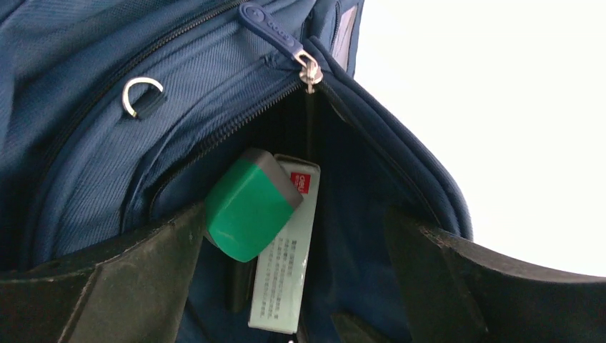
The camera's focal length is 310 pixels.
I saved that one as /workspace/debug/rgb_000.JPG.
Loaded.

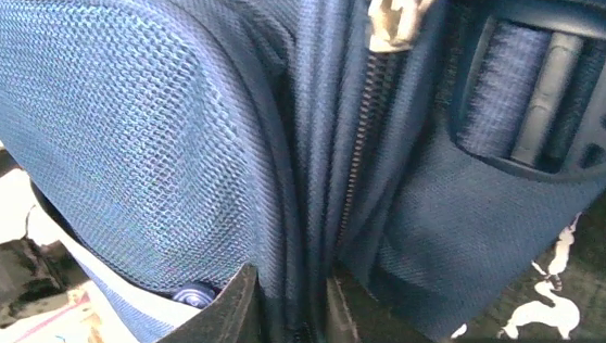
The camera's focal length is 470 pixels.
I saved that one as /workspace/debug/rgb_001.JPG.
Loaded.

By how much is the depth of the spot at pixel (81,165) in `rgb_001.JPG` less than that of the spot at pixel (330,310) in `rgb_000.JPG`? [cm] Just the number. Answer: 5.6
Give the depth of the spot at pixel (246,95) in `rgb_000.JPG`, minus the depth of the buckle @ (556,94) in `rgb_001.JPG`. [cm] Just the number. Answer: 2.9
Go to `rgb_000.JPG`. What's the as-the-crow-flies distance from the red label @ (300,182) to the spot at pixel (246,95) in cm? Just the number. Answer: 6.6
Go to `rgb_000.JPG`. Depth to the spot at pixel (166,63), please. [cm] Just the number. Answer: 10.9
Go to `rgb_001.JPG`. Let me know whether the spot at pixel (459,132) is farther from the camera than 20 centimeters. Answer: No
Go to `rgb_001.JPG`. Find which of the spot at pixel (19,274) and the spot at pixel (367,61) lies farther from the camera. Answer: spot at pixel (19,274)
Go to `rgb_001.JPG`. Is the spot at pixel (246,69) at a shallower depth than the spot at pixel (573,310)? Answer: Yes
